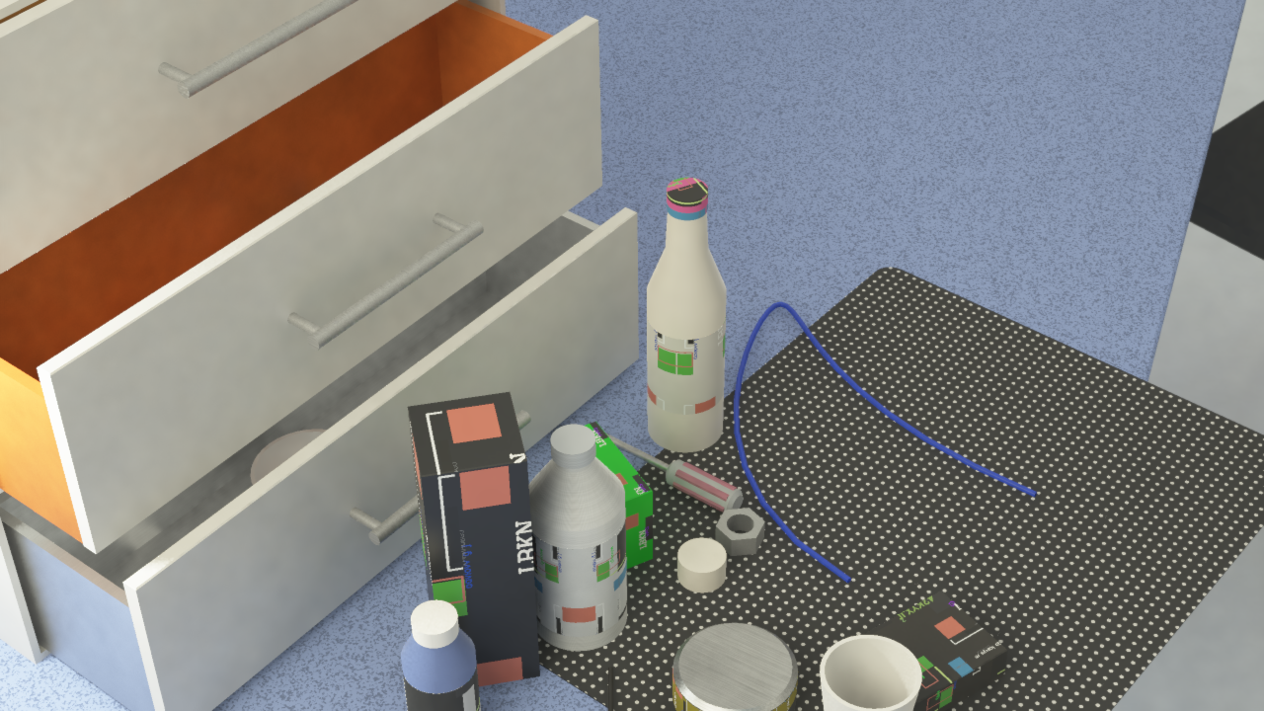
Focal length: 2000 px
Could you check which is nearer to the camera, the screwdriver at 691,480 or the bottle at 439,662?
The bottle is closer to the camera.
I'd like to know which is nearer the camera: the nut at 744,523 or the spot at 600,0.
the nut at 744,523
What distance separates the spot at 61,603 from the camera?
About 1.35 m from the camera.
